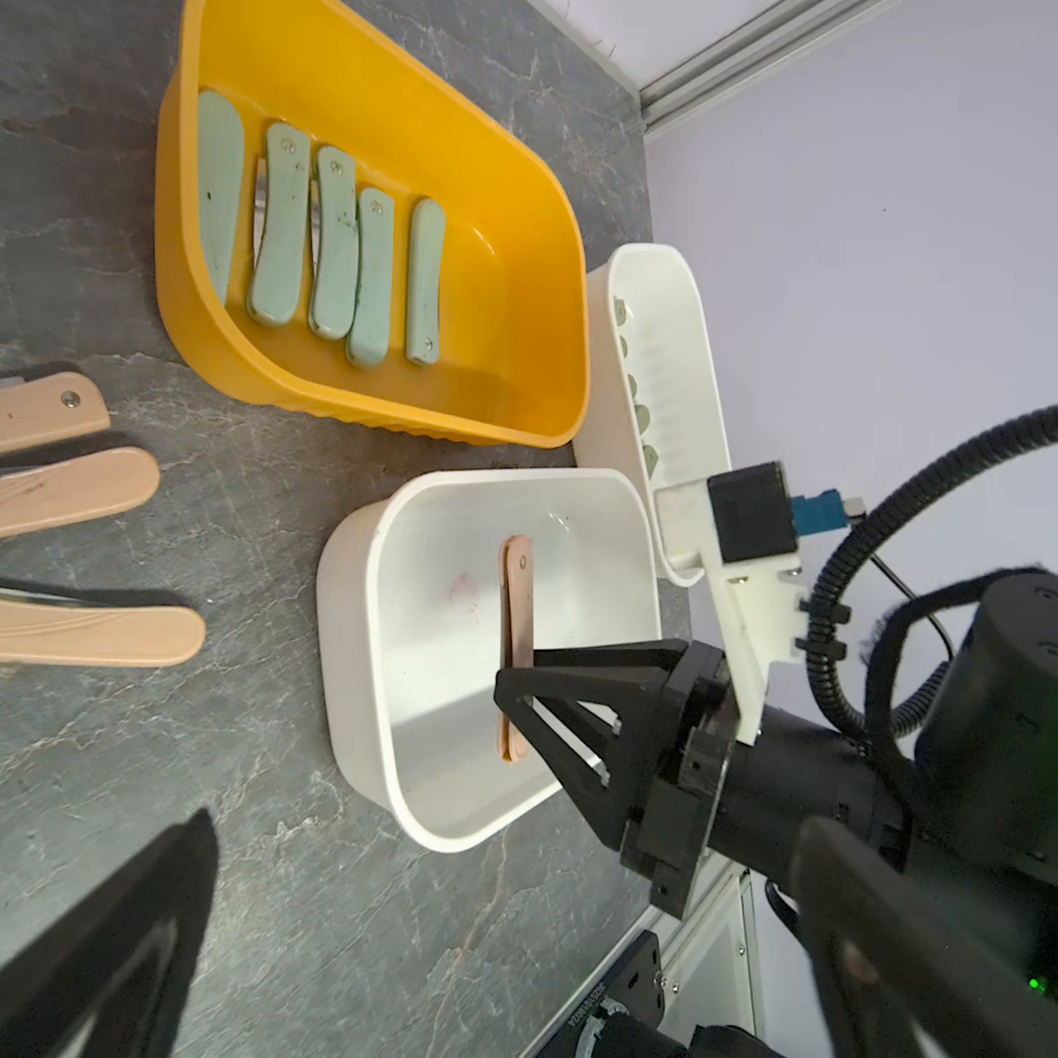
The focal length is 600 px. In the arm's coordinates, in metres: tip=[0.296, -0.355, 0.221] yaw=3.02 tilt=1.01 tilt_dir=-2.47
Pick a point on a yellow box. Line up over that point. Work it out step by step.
Yellow box: pixel (299, 63)
Where the gripper would land: (92, 729)
Offset right in the picture ≈ 0.041 m
Offset up in the picture ≈ 0.274 m
Picture right, in the arm's axes = (cos(yaw), sin(yaw)) = (cos(3.02), sin(3.02)) = (-0.993, 0.121)
Picture up, in the arm's axes = (-sin(yaw), cos(yaw)) = (-0.121, -0.993)
Move = offset right × picture right + offset up × picture up = 0.041 × (-0.993, 0.121) + 0.274 × (-0.121, -0.993) = (-0.074, -0.267) m
New position = tip + move = (0.296, -0.355) + (-0.074, -0.267) = (0.222, -0.622) m
Length of the move = √((-0.074)² + (-0.267)²) = 0.277 m
Lined up before moving (within 0.02 m)? 0.277 ≥ 0.02, so no
